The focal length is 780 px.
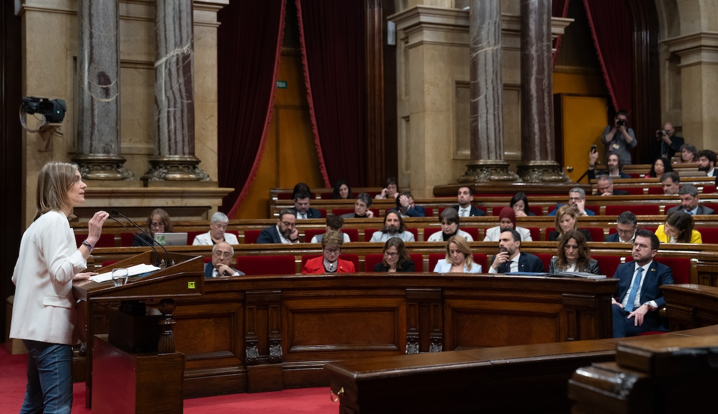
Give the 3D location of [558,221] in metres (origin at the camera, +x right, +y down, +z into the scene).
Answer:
(1.59, 0.12, 6.28)

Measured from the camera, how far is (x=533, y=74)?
10172 mm

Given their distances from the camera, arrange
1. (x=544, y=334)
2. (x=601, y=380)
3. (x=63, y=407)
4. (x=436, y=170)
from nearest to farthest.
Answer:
(x=601, y=380) < (x=63, y=407) < (x=544, y=334) < (x=436, y=170)

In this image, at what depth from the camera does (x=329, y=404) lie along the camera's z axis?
4535mm

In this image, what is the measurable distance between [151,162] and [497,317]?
181 inches

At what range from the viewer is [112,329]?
11.1ft

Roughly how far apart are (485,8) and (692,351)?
9.05 meters

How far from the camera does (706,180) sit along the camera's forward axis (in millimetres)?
9289

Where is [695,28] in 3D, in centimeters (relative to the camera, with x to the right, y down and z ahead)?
(561, -297, 1309)

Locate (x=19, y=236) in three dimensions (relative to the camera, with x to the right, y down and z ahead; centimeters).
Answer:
(-355, 31, 819)

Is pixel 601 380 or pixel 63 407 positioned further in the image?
pixel 63 407

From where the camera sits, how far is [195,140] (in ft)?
27.8

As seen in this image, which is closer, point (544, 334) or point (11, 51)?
point (544, 334)

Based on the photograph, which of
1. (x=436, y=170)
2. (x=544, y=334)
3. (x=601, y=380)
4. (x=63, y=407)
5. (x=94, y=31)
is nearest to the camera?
(x=601, y=380)

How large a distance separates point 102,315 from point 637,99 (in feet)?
36.5

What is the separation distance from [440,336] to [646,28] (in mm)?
10528

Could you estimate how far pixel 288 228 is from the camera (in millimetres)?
7012

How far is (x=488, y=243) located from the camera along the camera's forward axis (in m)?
6.31

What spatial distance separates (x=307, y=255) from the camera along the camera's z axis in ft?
20.7

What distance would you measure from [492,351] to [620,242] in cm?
363

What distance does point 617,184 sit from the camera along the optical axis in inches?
385

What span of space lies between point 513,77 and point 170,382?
861 cm

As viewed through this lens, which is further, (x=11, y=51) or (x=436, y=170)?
(x=436, y=170)
